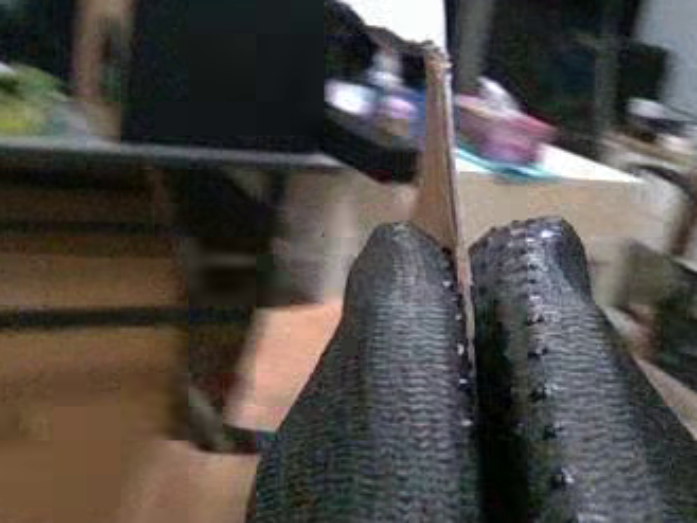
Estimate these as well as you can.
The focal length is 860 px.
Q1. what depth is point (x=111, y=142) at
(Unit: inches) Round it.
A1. About 38 in from the camera.

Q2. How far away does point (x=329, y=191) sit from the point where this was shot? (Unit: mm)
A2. It's 1100 mm away.

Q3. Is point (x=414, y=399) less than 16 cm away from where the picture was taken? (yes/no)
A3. Yes

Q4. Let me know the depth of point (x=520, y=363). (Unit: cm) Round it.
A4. Close to 7 cm.

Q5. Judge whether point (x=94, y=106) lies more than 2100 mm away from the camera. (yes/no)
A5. No

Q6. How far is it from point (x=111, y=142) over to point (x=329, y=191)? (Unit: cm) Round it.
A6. Looks like 28 cm.

